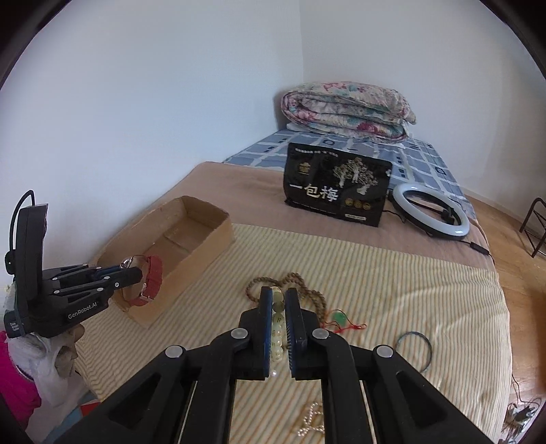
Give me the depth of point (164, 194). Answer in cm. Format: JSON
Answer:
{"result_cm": 61.2}
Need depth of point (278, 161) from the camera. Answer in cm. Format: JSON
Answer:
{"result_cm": 75.0}
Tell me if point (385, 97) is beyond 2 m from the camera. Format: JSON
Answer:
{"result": false}
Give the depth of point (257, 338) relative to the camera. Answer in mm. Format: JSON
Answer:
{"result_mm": 69}
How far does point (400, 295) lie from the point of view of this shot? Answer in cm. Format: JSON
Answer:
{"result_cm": 29.6}
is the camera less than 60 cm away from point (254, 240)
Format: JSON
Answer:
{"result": true}
